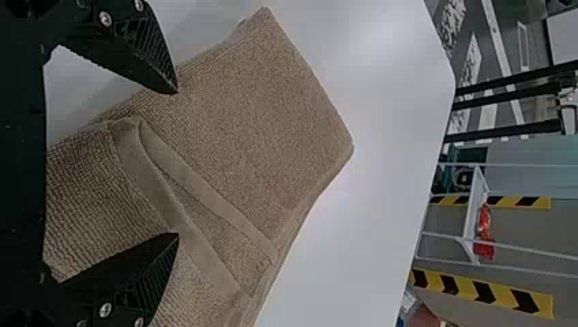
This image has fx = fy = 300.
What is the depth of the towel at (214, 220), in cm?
22.8
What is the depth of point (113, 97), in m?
0.198
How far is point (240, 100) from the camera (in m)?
0.245
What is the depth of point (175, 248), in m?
0.181
